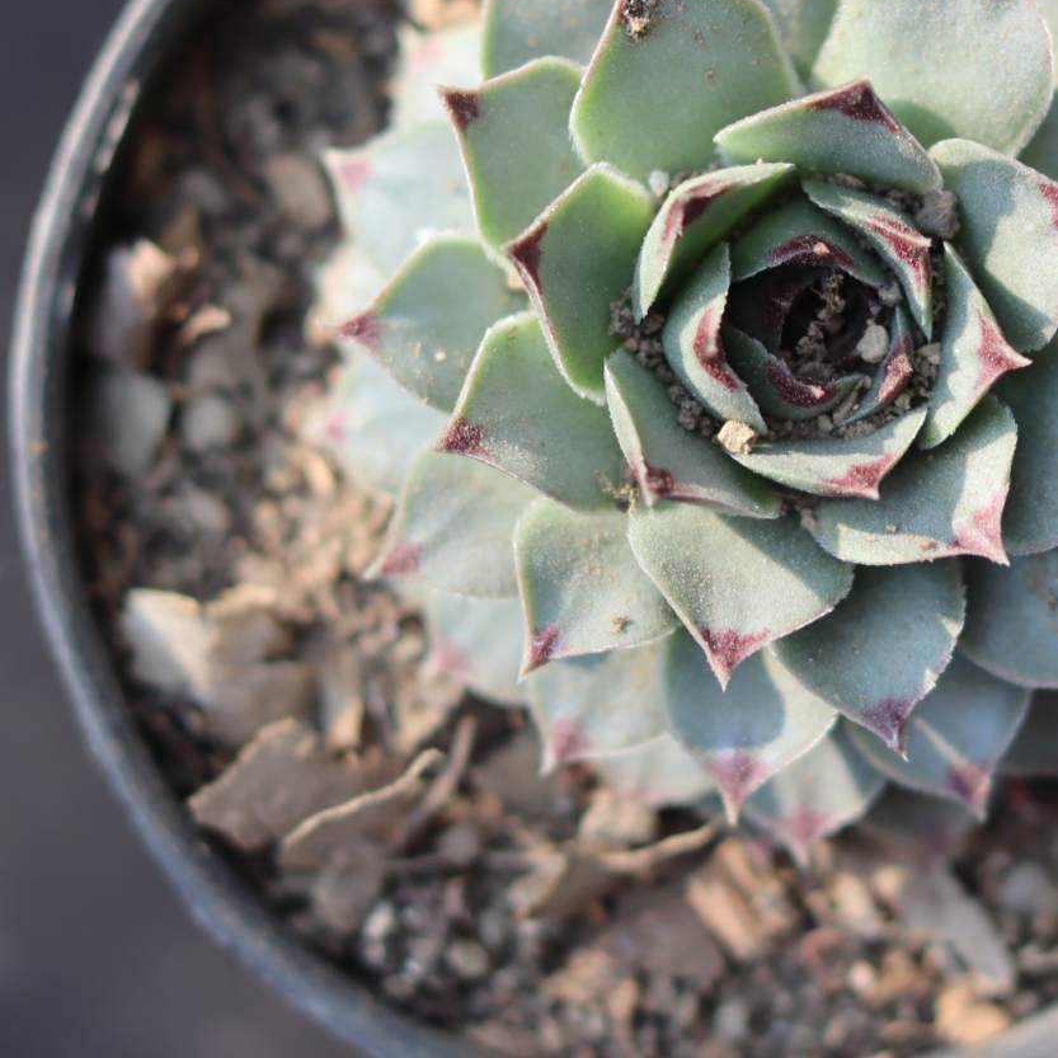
Is the dead leaf fragment at (280, 785) nearer than 22 cm to the camera or not? Reply YES or NO.

YES

Would you say the sempervivum rosette at (819, 337) lies more than 8 cm from where the camera is? Reply YES or NO.

YES

distance camera the spot at pixel (578, 469)
No need to be exact.

~11 cm

